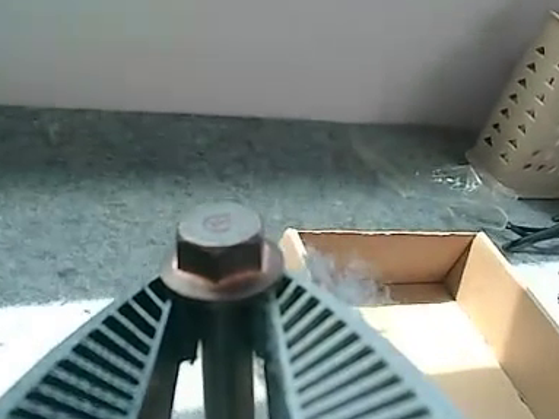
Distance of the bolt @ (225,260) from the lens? Roughly 11.2 centimeters from the viewpoint.
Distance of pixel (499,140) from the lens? Roughly 60.0 centimeters from the viewpoint.
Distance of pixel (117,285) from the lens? Roughly 37.7 centimeters from the viewpoint.
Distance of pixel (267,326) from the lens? Roughly 11.0 centimeters from the viewpoint.
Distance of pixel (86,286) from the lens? Roughly 36.9 centimeters from the viewpoint.
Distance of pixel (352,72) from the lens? Roughly 58.7 centimeters from the viewpoint.
